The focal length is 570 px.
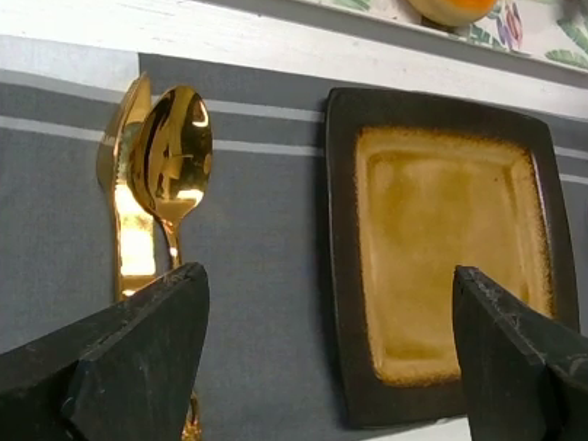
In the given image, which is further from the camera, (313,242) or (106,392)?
(313,242)

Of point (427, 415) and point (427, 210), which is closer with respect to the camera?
point (427, 415)

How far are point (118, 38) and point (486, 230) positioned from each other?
26.1 centimetres

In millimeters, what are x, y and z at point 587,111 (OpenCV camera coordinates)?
(257, -96, 476)

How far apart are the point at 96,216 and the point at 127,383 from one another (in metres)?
0.202

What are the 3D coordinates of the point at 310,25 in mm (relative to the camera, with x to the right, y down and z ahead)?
(11, -125, 365)

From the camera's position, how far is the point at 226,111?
0.323m

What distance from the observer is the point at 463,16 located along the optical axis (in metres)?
0.385

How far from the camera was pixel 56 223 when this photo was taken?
10.86 inches

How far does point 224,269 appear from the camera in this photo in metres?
0.308

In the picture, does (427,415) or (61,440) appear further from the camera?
(427,415)

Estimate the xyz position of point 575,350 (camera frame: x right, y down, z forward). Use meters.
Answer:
(0.044, 0.020, 0.085)

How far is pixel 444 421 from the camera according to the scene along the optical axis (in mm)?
357

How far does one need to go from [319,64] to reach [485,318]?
0.280 metres

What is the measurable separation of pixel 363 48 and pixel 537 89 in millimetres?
170

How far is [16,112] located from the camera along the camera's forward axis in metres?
0.274

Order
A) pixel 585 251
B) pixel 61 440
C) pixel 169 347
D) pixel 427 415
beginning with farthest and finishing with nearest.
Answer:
pixel 585 251
pixel 427 415
pixel 169 347
pixel 61 440

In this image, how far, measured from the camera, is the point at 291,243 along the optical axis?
1.073ft

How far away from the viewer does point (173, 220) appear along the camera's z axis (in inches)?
11.73

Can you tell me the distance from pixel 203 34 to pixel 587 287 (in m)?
0.336

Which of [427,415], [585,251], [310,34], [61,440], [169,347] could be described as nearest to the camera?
[61,440]

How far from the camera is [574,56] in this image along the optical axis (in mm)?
475

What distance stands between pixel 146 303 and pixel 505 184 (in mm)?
342
